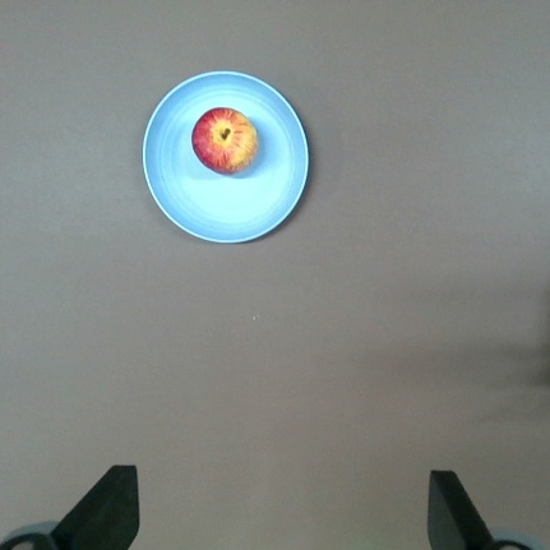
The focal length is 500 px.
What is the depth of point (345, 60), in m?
0.595
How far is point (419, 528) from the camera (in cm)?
71.3
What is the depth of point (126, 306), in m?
0.650
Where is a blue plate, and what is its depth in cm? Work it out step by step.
Pixel: (239, 207)
Opposite edges: (225, 72), (225, 241)
Size in the image = 241 - 72 = 169 px
Physical size: about 19.9 cm
Depth = focal length * physical size / size in the image = 500 * 19.9 / 169 = 58.9 cm
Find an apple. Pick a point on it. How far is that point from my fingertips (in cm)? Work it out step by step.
Where the fingertips would meet: at (284, 498), depth: about 16.4 cm
Apple: at (225, 134), depth: about 54.7 cm
Ahead = object depth - fingertip depth = 54.7 - 16.4 = 38.3 cm
Right of the fingertips: about -8.9 cm
Down from the fingertips: about -25.9 cm
Distance = sqrt(ahead^2 + right^2 + down^2) = sqrt(38.3^2 + (-8.9)^2 + (-25.9)^2) = 47.1 cm
